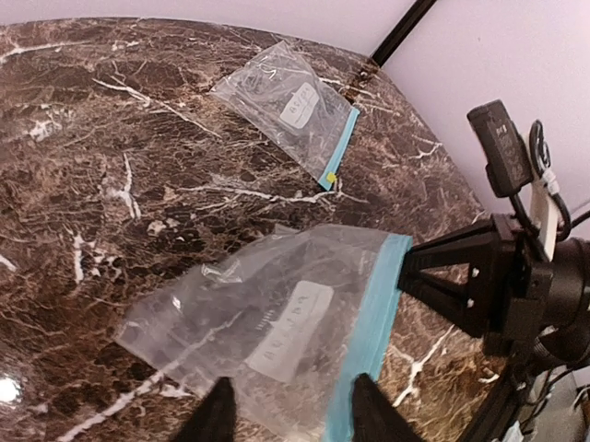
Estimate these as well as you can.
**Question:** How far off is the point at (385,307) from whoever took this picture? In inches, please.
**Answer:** 6.4 inches or so.

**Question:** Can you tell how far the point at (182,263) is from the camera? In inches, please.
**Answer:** The camera is 9.5 inches from the point at (182,263).

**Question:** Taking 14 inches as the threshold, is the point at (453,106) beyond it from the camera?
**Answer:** Yep

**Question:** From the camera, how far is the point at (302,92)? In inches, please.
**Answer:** I'd estimate 16.6 inches.

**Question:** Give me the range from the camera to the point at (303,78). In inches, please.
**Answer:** Looks like 17.7 inches.

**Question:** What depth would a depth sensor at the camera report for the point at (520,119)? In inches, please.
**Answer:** Its depth is about 20.7 inches.

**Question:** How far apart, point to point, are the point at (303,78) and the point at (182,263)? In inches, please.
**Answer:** Just about 13.5 inches.

